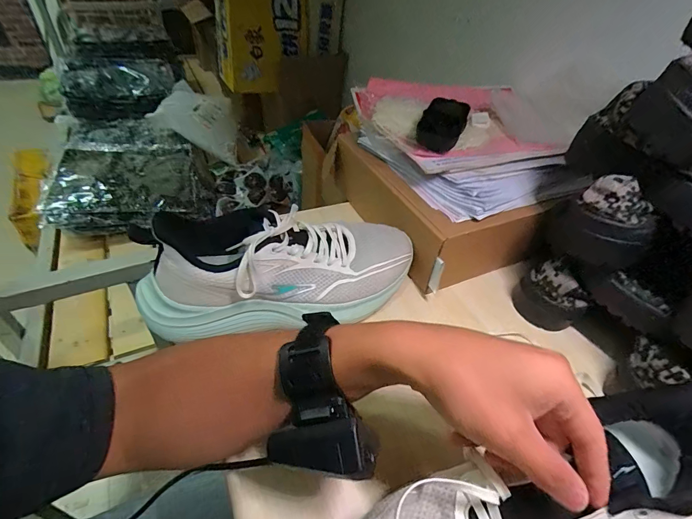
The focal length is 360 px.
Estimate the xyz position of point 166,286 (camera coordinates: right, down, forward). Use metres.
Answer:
(-0.159, 0.024, 0.321)

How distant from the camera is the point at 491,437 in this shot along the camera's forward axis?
7.55 inches

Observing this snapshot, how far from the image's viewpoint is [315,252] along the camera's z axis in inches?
14.23

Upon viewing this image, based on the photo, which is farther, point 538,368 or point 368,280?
point 368,280

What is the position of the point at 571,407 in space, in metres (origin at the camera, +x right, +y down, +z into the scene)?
(0.123, 0.081, 0.198)

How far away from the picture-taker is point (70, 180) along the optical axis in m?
0.917

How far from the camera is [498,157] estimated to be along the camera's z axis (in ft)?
1.496

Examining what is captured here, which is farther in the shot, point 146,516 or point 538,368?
point 146,516

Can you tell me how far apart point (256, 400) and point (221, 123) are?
1167mm

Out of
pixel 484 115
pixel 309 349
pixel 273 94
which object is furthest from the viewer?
pixel 273 94

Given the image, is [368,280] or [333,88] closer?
[368,280]

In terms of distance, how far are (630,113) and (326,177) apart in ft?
1.284

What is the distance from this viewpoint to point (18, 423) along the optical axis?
9.42 inches

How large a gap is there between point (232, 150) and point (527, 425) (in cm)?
115.3

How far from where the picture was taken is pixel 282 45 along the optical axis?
1.088 metres

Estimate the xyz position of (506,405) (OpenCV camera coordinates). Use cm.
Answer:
(8.6, 7.8, 19.3)

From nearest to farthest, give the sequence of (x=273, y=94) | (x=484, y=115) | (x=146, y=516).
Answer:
1. (x=146, y=516)
2. (x=484, y=115)
3. (x=273, y=94)

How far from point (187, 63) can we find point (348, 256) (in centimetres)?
237.3

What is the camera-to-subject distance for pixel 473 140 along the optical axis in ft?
1.532

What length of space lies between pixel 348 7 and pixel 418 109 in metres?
0.677

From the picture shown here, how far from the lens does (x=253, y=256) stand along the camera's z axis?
1.052 ft

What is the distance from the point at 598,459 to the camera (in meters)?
0.204

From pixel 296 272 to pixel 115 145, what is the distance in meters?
1.031
